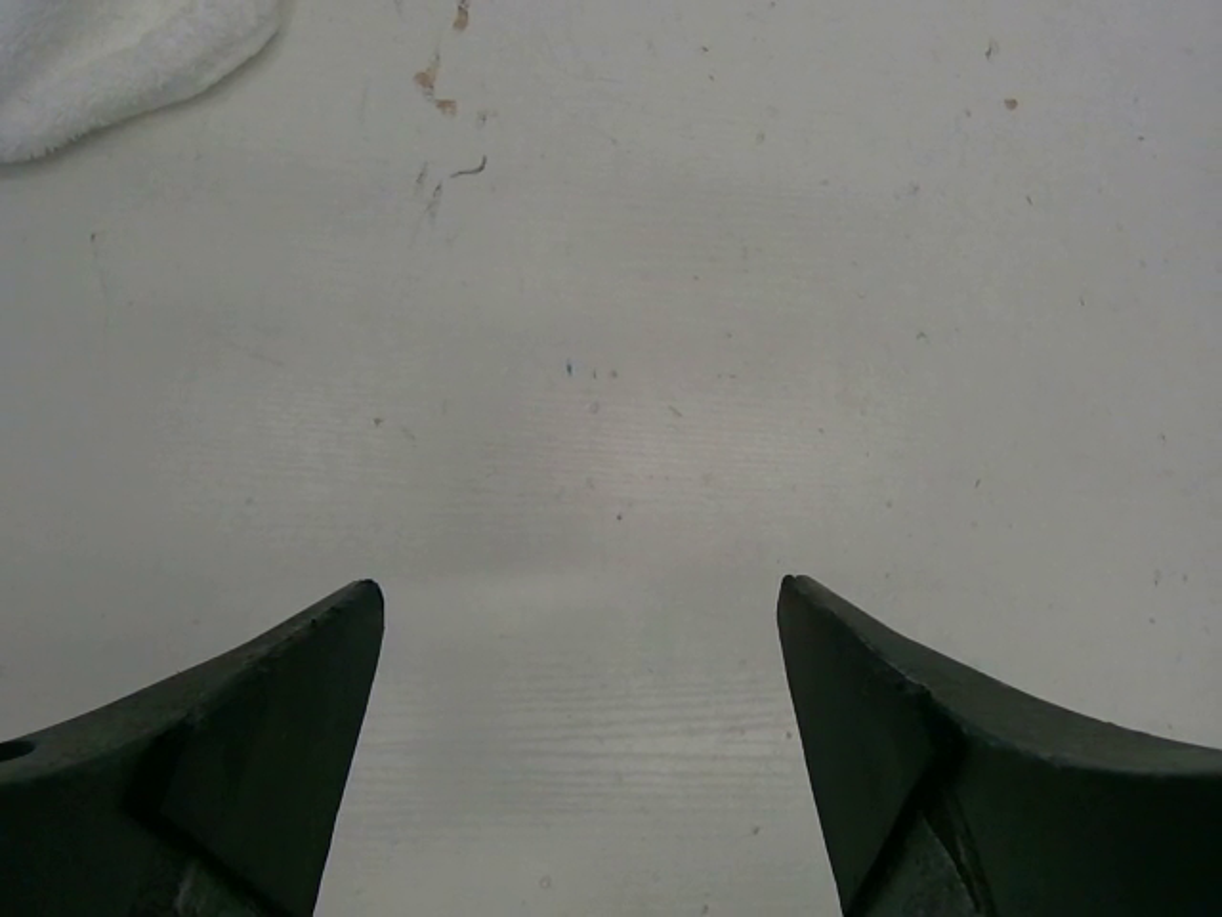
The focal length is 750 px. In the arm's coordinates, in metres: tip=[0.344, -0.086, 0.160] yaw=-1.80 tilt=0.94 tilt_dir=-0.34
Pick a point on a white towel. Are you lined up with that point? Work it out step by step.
White towel: pixel (86, 65)
Where the gripper would land, going straight down: (541, 561)
Gap right in the image ≈ -0.171 m
Gap up in the image ≈ 0.181 m
Image right, in the arm's axes = (cos(yaw), sin(yaw)) = (cos(-1.80), sin(-1.80)) = (-0.227, -0.974)
Image up, in the arm's axes = (-sin(yaw), cos(yaw)) = (0.974, -0.227)
Move = gap right · image right + gap up · image up = -0.171 · (-0.227, -0.974) + 0.181 · (0.974, -0.227) = (0.215, 0.125) m
New position = tip + move = (0.344, -0.086) + (0.215, 0.125) = (0.559, 0.039) m
Length of the move = √(0.215² + 0.125²) = 0.249 m
Lined up (within 0.02 m)? 0.249 ≥ 0.02, so no
